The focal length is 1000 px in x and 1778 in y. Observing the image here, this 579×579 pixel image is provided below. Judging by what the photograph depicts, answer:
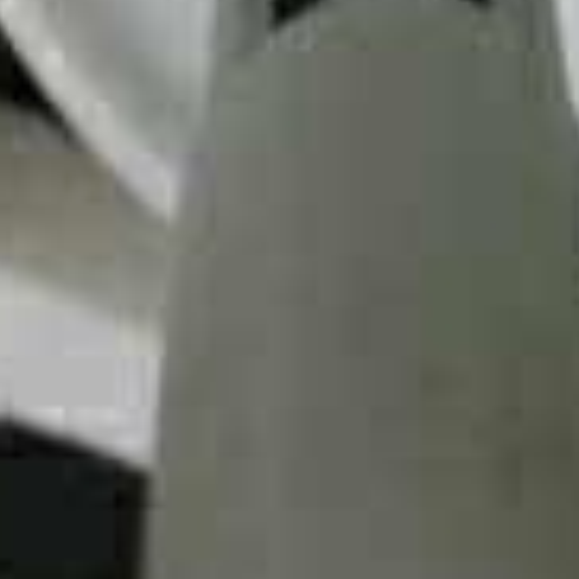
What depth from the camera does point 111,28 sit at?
20.5 cm

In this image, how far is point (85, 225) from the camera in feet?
0.69

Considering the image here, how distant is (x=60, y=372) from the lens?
0.682 ft

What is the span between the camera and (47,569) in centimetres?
27.1

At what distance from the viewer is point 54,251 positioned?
0.21 m

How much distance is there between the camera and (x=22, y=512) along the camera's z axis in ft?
0.86

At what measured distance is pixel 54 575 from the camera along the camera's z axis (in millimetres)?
272
